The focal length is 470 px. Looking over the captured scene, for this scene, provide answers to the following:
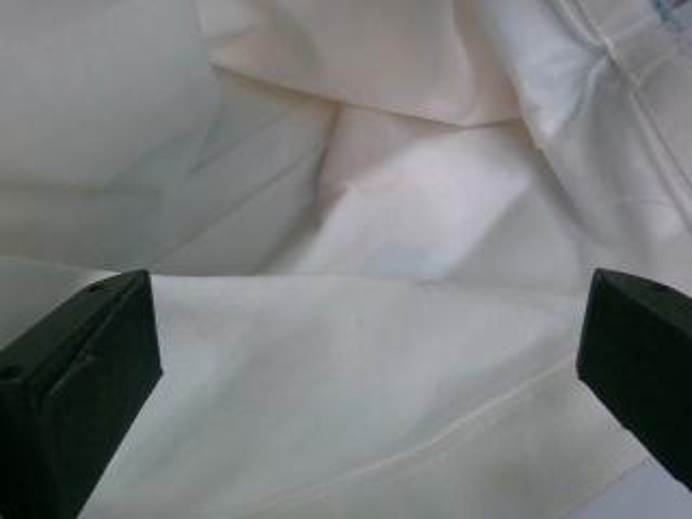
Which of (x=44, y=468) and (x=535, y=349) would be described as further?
(x=535, y=349)

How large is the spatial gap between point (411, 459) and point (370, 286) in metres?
0.055

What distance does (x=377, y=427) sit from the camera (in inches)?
5.18

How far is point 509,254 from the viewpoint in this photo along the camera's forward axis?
229 millimetres

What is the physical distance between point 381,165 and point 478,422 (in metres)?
0.132

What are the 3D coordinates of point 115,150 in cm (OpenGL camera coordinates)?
(-8.7, 4.1, -17.1)

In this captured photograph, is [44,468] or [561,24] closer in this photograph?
[44,468]

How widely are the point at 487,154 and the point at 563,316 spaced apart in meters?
0.125

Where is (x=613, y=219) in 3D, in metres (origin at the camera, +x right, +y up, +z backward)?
(0.123, 0.018, -0.222)

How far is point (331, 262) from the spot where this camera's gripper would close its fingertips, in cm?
7.5

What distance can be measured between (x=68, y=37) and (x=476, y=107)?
0.601 ft

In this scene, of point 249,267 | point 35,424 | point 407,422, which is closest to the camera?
point 35,424

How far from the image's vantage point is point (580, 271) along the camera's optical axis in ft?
0.759

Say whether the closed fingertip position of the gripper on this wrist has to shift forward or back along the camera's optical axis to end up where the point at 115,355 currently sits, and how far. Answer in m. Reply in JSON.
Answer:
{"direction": "back", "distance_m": 0.036}

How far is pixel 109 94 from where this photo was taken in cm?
15.8

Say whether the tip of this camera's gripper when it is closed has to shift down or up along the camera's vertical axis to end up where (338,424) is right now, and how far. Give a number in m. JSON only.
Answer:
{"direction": "down", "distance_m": 0.039}

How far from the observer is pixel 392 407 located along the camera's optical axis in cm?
13.5

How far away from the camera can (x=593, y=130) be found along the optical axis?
8.51 inches

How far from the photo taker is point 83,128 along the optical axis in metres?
0.159

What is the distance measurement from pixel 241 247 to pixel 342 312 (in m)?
0.070

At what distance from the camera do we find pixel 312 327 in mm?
146

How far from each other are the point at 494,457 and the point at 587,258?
142mm

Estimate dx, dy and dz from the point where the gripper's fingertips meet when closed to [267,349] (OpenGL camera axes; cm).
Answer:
(-2.7, -1.9, -2.5)

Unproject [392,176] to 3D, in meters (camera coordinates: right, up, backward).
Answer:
(0.022, 0.039, -0.224)

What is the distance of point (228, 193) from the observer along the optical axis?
0.213 meters

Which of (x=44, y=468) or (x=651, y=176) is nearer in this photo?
(x=44, y=468)

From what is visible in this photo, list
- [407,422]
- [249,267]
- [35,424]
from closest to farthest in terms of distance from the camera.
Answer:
[35,424] → [407,422] → [249,267]
